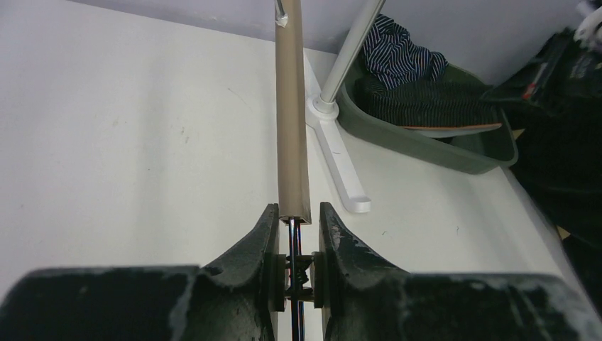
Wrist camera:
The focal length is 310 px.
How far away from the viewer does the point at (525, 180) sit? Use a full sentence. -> Looking through the camera, the point at (525, 180) is about 57.6 cm away.
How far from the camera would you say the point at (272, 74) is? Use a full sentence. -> In this image, the depth of the point at (272, 74) is roughly 53.1 cm.
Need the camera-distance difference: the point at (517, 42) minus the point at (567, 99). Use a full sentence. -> The offset in depth of the point at (517, 42) relative to the point at (567, 99) is 30.0 cm.
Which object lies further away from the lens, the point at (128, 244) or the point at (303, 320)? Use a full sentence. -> Measured from the camera, the farther of the point at (128, 244) and the point at (303, 320) is the point at (128, 244).
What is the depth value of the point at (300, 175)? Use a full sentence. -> In camera coordinates, the point at (300, 175) has a depth of 12.4 cm.
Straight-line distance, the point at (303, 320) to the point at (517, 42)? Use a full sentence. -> The actual distance between the point at (303, 320) and the point at (517, 42) is close to 82.8 cm.
